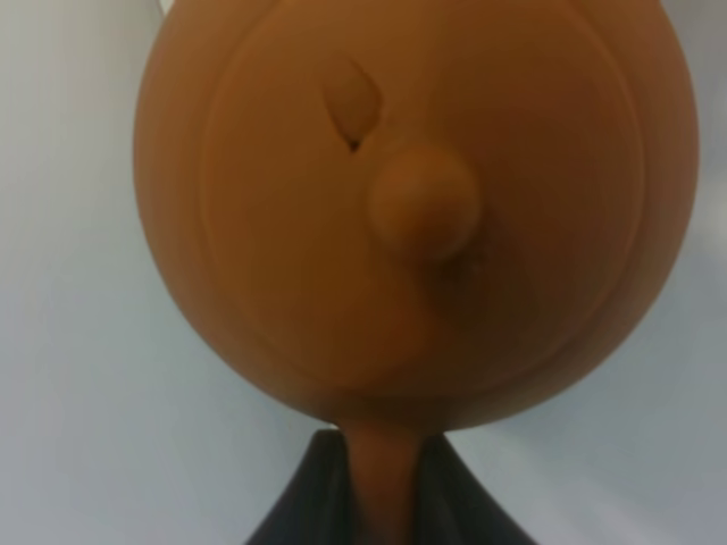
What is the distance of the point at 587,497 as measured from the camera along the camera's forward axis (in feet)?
0.666

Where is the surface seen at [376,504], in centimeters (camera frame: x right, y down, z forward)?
(0.2, 3.2, 9.5)

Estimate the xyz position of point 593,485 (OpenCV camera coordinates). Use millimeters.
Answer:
(66, 62, 199)

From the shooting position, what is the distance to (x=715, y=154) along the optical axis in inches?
5.61

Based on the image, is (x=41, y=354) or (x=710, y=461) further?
(x=41, y=354)

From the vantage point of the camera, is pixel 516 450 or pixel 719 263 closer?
pixel 719 263

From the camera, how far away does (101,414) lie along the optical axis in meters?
0.246

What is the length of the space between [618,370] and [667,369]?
0.013 m

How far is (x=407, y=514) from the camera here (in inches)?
3.75

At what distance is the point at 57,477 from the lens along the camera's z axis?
250mm

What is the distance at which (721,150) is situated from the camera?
5.57 inches

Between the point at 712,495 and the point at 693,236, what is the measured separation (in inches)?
2.69

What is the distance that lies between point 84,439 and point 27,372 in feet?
0.103

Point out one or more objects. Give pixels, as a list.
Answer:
- brown teapot [415,206]

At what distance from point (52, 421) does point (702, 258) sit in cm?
21.2

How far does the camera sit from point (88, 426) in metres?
0.246

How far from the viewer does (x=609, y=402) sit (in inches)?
7.23
